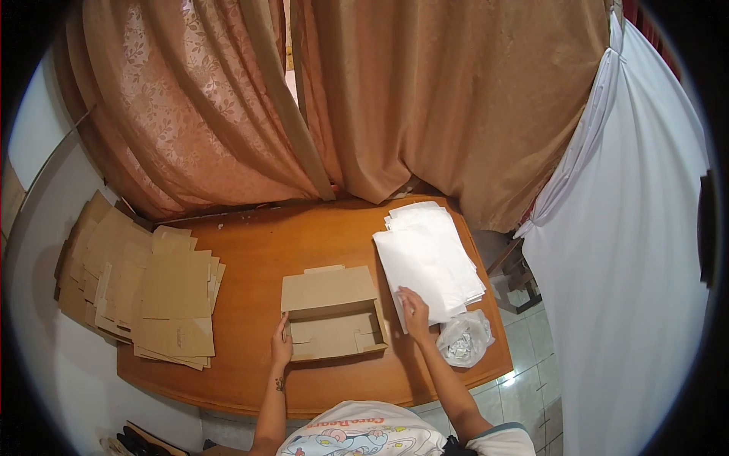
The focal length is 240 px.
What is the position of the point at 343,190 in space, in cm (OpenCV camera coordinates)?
(-6.2, -16.5, 98.0)

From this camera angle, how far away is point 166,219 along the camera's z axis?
0.86 metres

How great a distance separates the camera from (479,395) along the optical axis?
1.06 meters

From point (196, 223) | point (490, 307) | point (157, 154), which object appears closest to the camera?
point (157, 154)

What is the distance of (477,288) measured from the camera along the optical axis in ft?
2.33

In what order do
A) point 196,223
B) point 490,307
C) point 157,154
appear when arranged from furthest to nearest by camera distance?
1. point 196,223
2. point 490,307
3. point 157,154

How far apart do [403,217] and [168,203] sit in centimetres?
105.1

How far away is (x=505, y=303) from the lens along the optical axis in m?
1.40

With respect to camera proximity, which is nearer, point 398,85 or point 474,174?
point 398,85

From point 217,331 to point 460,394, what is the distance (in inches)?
28.96

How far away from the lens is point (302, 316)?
24.35 inches

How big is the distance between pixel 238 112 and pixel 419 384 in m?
0.92

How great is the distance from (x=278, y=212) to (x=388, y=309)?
569 millimetres

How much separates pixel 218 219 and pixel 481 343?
1089mm

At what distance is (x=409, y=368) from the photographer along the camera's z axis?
0.59 meters

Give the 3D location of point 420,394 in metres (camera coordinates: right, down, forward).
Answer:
(0.182, 0.480, 0.536)

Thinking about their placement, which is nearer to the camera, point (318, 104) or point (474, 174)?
point (318, 104)

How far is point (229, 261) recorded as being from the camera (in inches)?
30.19

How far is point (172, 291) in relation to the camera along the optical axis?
2.086 ft

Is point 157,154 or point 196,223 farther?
point 196,223

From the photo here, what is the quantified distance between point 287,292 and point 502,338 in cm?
72.5

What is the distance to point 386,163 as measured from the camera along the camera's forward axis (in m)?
0.79

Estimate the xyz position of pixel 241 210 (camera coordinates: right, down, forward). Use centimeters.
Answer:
(-52.2, -8.5, 95.7)
